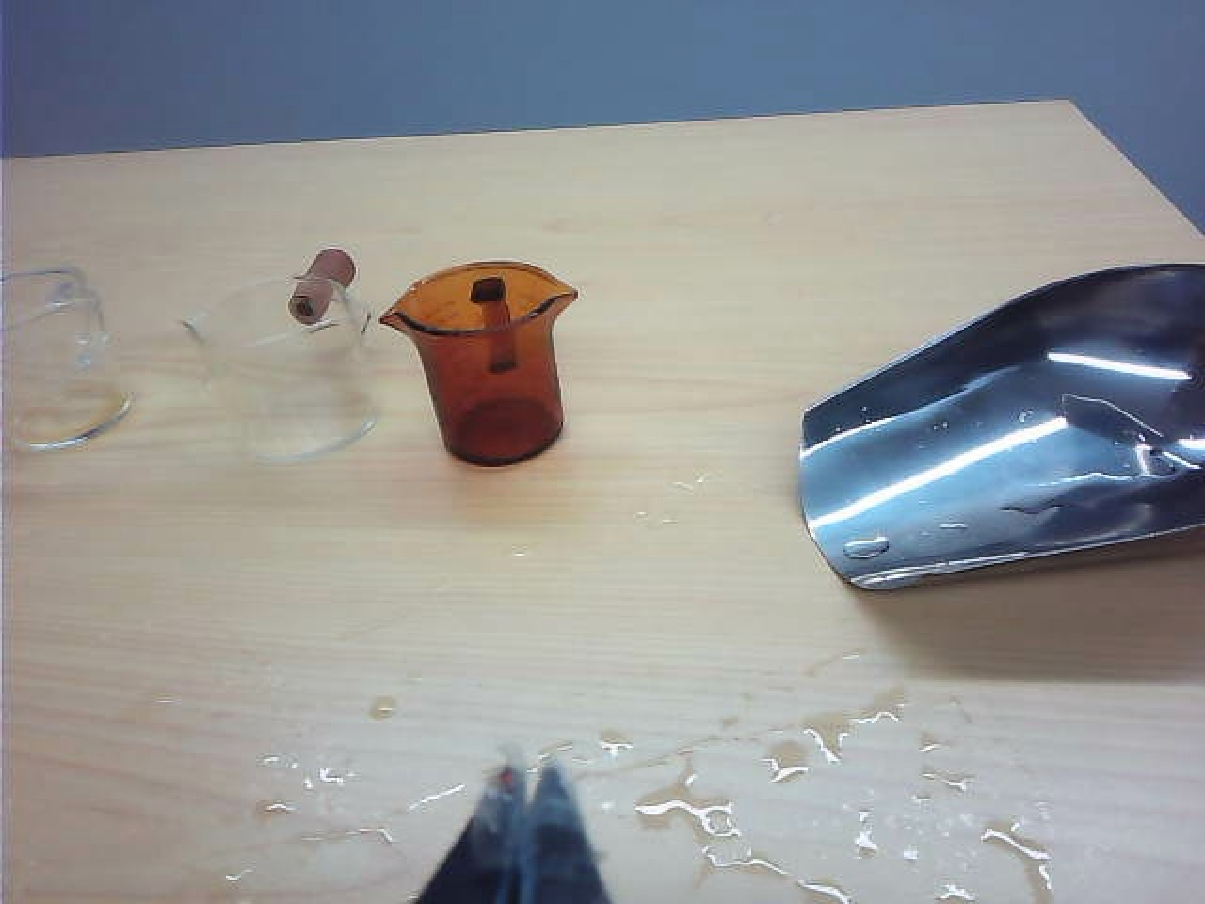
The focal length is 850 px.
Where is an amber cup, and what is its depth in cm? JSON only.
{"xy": [503, 358], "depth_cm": 30.5}
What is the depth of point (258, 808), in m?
0.22
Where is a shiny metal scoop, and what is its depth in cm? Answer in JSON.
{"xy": [1040, 432], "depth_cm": 29.5}
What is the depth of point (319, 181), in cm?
62.6
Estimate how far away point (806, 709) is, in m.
0.23
